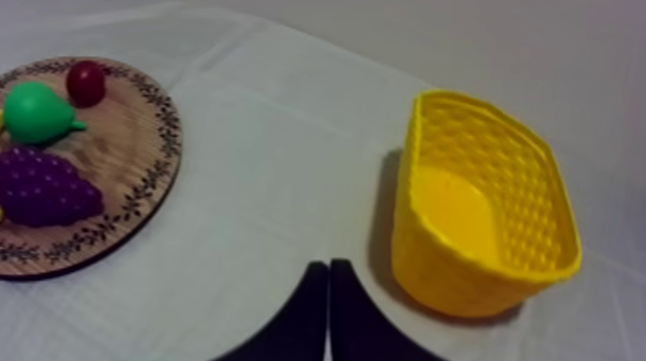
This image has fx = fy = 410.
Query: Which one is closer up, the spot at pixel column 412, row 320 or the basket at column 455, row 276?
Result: the basket at column 455, row 276
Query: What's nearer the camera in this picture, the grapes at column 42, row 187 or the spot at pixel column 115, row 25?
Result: the grapes at column 42, row 187
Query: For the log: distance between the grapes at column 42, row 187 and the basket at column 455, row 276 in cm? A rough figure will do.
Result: 34 cm
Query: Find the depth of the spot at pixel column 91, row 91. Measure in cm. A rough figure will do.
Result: 39 cm
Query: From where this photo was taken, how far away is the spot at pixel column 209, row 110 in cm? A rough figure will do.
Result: 45 cm
